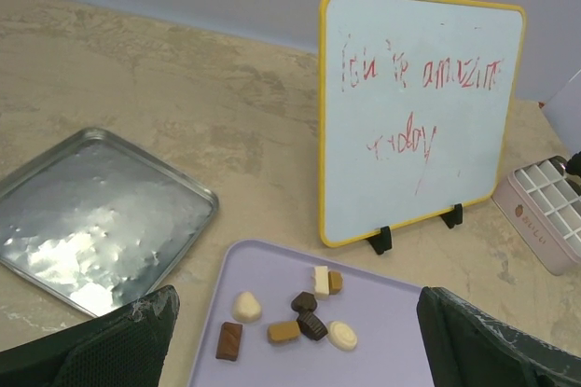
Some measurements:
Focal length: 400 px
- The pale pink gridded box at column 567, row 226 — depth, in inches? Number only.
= 25.4
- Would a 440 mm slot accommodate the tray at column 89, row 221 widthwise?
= Yes
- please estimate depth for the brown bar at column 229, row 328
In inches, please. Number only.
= 15.6
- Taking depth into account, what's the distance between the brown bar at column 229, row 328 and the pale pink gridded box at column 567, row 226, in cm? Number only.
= 55.6
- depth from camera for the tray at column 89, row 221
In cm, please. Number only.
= 41.7
